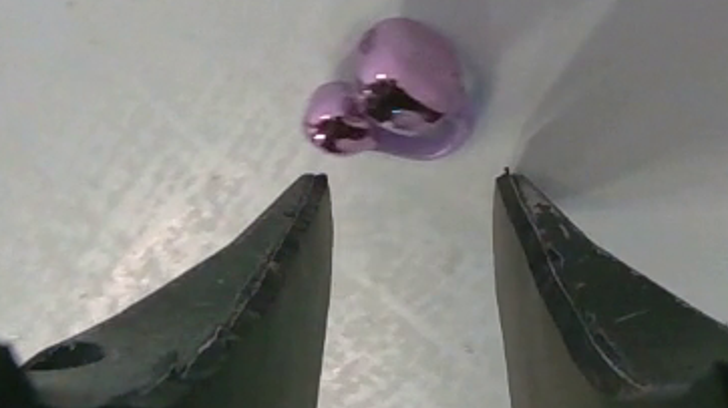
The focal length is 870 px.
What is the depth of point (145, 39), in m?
0.160
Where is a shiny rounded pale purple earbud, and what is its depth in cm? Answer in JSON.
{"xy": [393, 111], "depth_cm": 13.9}
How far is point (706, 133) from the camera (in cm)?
13.5
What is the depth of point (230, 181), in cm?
16.9
